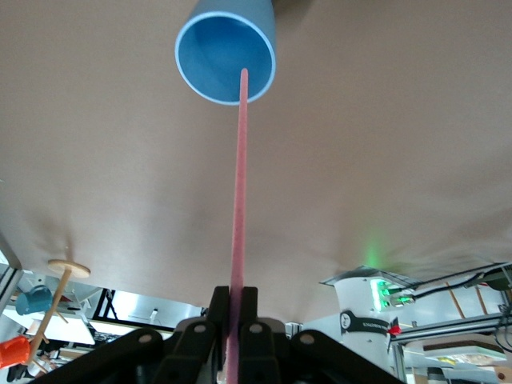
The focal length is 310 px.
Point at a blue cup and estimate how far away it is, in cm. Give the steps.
Position in the image: (36, 300)
Edges: (32, 288), (35, 311)
Size in the image = √((35 - 32)² + (311 - 288)²) = 23 px
Physical size ≈ 7.0 cm
Distance = focal length · physical size / size in the image = 310 · 7.0 / 23 = 94.3 cm
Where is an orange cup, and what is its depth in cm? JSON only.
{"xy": [14, 350], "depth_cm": 88.2}
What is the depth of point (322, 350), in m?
0.103
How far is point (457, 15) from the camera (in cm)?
29.3
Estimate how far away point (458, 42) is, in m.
0.314
